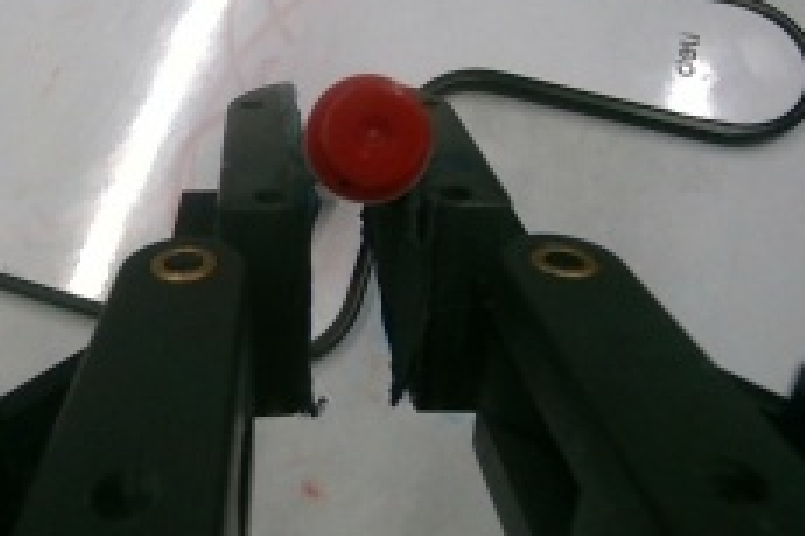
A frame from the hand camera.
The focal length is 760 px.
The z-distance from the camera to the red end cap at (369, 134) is 3.3 in.
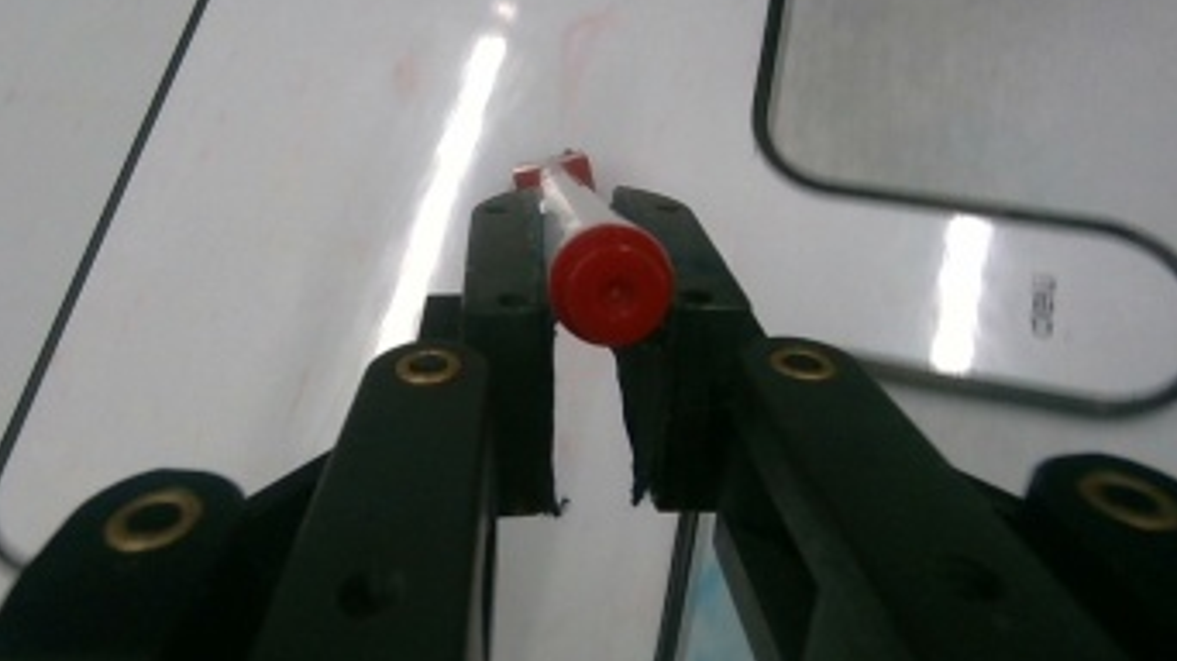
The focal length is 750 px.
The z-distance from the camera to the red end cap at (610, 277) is 3.2 in.
